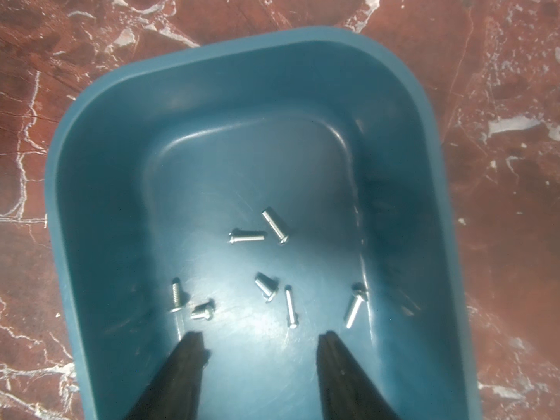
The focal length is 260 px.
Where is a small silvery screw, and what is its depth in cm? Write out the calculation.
Location: (277, 225)
Edges: (266, 208), (286, 241)
Apparent span = sqrt((286 - 266)^2 + (241 - 208)^2) = 39 px
Physical span: about 2.4 cm
Distance from the camera = focal length * physical span / apparent span = 260 * 2.4 / 39 = 16.0 cm
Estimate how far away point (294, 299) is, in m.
0.174
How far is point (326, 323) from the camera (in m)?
0.174
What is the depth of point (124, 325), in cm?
13.8
